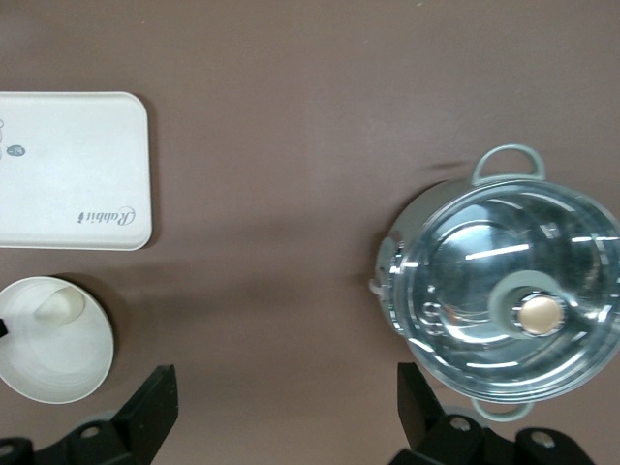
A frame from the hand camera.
Input: Would a ruler show the brass-coloured knob at (x=541, y=311) as wider than 6 centimetres? Return a boolean.
Output: False
Input: Give me the range from the camera to the brass-coloured knob at (x=541, y=311).
Output: 33.7 centimetres
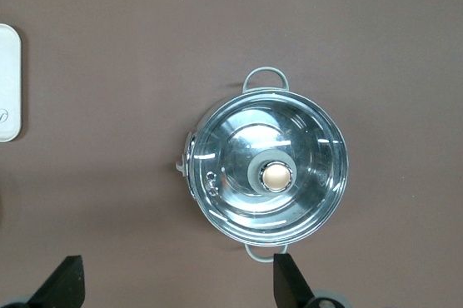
Input: Would a ruler show the lidded pot at (x=269, y=176) as wider than 12 centimetres? Return a boolean.
Output: True
Input: Give me the range from the camera to the lidded pot at (x=269, y=176).
Output: 43.9 centimetres
